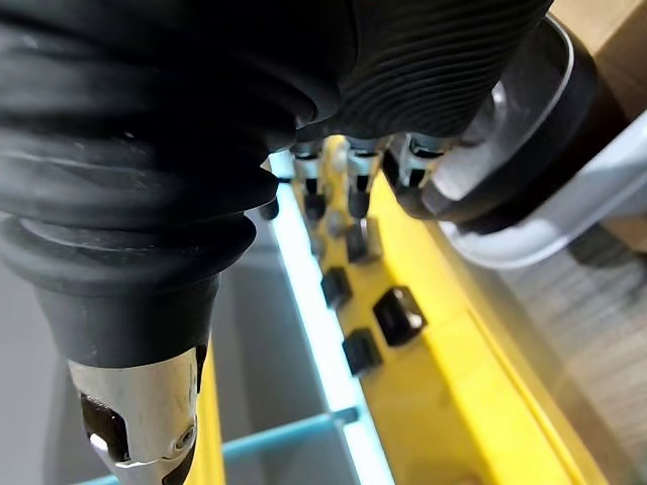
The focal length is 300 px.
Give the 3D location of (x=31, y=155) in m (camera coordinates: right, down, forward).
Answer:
(-0.044, -0.016, 0.046)

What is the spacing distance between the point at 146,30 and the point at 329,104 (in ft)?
0.122

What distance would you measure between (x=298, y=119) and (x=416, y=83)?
39mm

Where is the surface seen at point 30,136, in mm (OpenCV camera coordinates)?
(-43, -18, 45)

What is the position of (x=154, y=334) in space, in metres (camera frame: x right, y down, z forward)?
(-0.037, 0.018, 0.070)

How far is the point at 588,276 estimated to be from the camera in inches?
23.07

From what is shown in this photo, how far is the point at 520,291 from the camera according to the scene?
695mm

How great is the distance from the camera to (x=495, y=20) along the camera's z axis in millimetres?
68

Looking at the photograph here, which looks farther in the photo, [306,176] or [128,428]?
[306,176]

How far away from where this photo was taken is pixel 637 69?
16.6 cm

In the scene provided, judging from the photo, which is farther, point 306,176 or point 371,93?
point 306,176

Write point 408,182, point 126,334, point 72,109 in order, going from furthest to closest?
1. point 408,182
2. point 126,334
3. point 72,109

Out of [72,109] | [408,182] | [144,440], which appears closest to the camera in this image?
[72,109]

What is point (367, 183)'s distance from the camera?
0.194 metres

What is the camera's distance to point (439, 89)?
3.40 inches

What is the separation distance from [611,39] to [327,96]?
205 millimetres

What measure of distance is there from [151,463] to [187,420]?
0.015 meters

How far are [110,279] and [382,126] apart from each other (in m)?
0.092

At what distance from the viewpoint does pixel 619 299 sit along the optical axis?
0.546 meters

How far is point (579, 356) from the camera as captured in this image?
23.56 inches

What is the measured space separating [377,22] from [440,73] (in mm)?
28

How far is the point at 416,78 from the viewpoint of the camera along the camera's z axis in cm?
8.2
